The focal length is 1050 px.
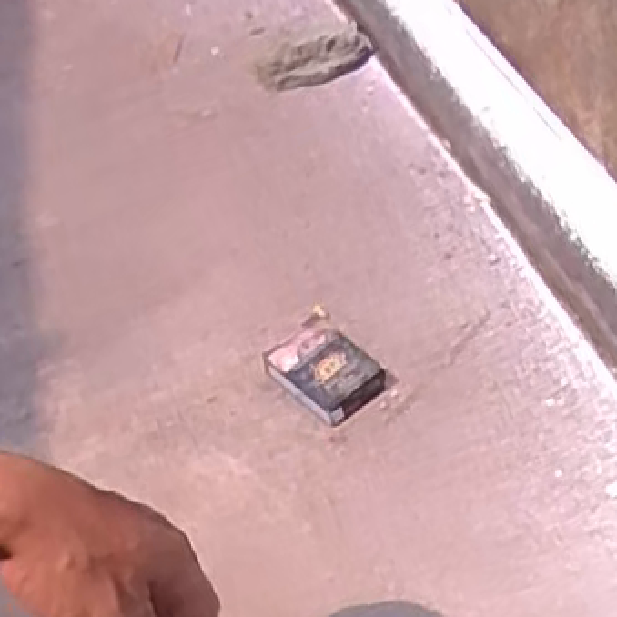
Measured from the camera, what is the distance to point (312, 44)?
115.4cm

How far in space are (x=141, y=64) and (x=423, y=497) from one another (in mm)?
655

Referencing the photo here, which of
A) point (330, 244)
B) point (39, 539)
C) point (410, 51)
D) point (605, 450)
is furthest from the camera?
point (410, 51)

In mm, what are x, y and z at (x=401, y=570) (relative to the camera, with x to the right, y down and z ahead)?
(66, 186, 733)

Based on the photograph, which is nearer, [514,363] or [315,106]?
[514,363]

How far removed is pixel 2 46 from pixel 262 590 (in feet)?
2.539

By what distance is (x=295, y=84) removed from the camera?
114.8 centimetres

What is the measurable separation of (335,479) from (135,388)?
0.635ft

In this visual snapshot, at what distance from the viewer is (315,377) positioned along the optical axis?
0.837m

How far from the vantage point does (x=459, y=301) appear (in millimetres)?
918

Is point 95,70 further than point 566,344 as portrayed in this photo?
Yes

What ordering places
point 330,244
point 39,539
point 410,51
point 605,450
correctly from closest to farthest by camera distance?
point 39,539 → point 605,450 → point 330,244 → point 410,51

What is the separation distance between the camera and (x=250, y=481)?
795 millimetres

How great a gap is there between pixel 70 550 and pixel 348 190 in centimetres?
67.9

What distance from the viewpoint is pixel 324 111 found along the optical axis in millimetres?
1126

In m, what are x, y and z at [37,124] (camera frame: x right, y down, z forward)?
(-0.285, -0.192, 1.123)

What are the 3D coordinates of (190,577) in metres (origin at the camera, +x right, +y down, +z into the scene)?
(-0.053, 0.122, 0.467)

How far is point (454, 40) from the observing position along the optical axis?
103.7cm

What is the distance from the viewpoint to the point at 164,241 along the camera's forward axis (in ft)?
3.306

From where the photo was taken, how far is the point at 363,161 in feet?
3.499

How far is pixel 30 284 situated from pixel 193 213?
0.172m

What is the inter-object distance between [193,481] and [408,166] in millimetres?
417

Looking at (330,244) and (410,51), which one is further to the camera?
(410,51)
